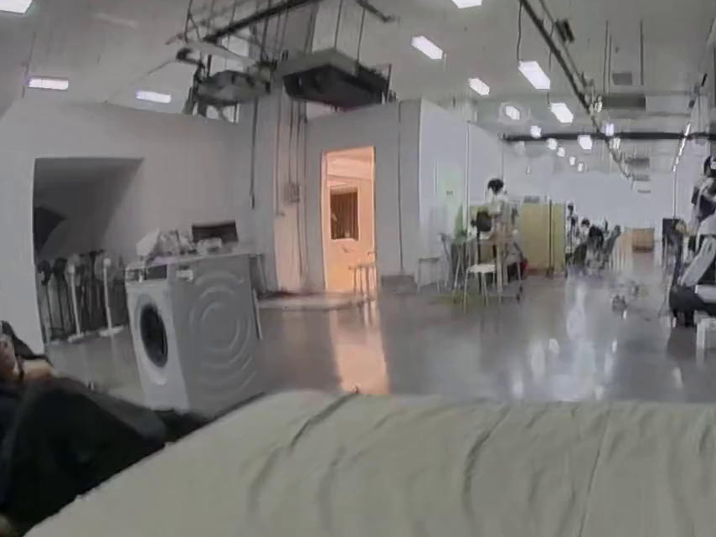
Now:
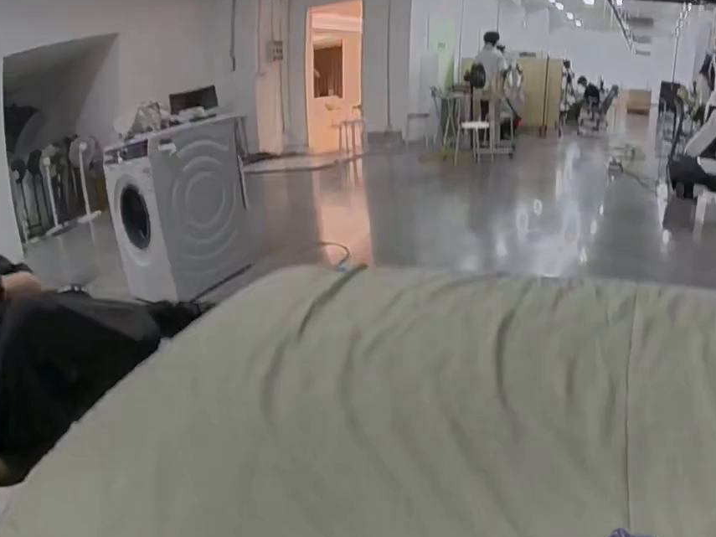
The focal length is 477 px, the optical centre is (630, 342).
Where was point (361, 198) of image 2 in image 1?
[376, 338]
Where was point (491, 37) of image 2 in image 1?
[495, 184]
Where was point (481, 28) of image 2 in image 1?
[487, 175]
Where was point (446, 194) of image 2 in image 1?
[458, 335]
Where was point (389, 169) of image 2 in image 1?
[402, 311]
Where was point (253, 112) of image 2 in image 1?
[271, 250]
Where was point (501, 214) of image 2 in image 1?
[513, 353]
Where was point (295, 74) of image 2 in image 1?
[311, 217]
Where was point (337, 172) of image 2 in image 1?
[352, 313]
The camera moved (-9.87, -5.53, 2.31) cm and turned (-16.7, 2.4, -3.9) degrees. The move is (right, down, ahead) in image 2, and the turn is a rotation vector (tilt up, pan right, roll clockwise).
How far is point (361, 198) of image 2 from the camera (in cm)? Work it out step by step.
Same point in image 1: (376, 338)
Lens distortion: too large to triangulate
Estimated depth ≈ 361.6 cm
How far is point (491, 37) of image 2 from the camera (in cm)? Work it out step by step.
Same point in image 1: (495, 184)
Lens distortion: too large to triangulate
Estimated depth ≈ 538.7 cm
